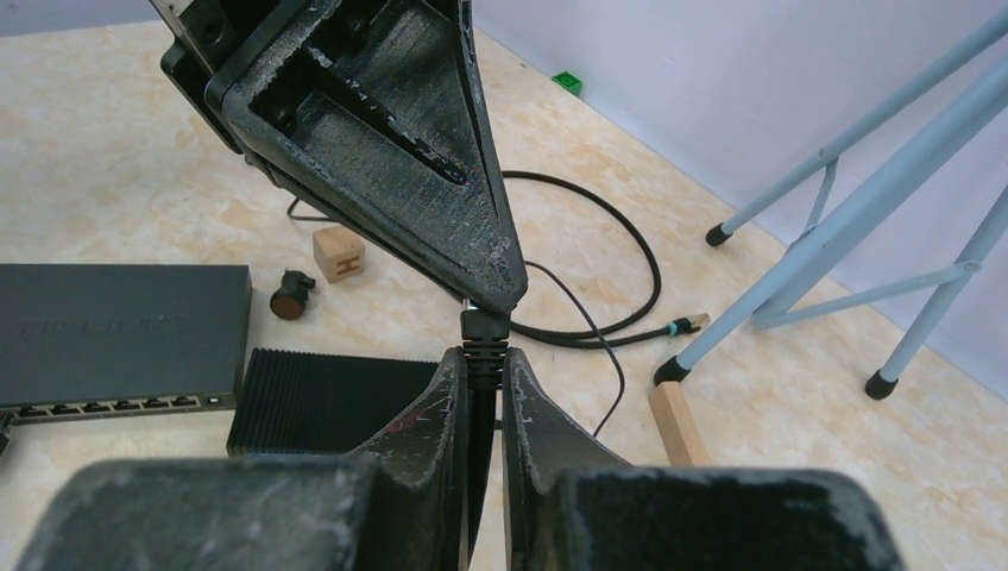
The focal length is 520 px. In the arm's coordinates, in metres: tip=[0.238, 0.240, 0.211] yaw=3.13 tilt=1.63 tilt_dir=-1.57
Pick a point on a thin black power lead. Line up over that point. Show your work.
Thin black power lead: pixel (621, 397)
Where the gripper would land: (490, 360)
Error right in the picture ≈ 0.146 m
Error up in the picture ≈ 0.124 m, after correcting for the viewing angle (in raw pixels, the point is below the landing spot)
Picture right, in the arm's axes = (cos(yaw), sin(yaw)) = (cos(3.13), sin(3.13)) = (-1.000, 0.012)
Picture up, in the arm's axes = (-sin(yaw), cos(yaw)) = (-0.012, -1.000)
Move = error right * picture right + error up * picture up = 0.146 * (-1.000, 0.012) + 0.124 * (-0.012, -1.000) = (-0.147, -0.122) m
New position = tip + move = (0.238, 0.240) + (-0.147, -0.122) = (0.091, 0.118) m
Distance to move = sqrt((-0.147)^2 + (-0.122)^2) = 0.191 m
Lined up before the move (within 0.02 m)? 0.191 >= 0.02, so no
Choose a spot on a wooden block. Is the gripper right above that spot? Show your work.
Wooden block: pixel (338, 244)
Where the gripper would land: (490, 360)
Error right in the picture ≈ -0.083 m
Error up in the picture ≈ 0.204 m
Picture right, in the arm's axes = (cos(yaw), sin(yaw)) = (cos(3.13), sin(3.13)) = (-1.000, 0.012)
Picture up, in the arm's axes = (-sin(yaw), cos(yaw)) = (-0.012, -1.000)
Move = error right * picture right + error up * picture up = -0.083 * (-1.000, 0.012) + 0.204 * (-0.012, -1.000) = (0.081, -0.205) m
New position = tip + move = (0.238, 0.240) + (0.081, -0.205) = (0.319, 0.035) m
Distance to move = sqrt(0.081^2 + (-0.205)^2) = 0.220 m
Lined up (within 0.02 m)? 0.220 >= 0.02, so no
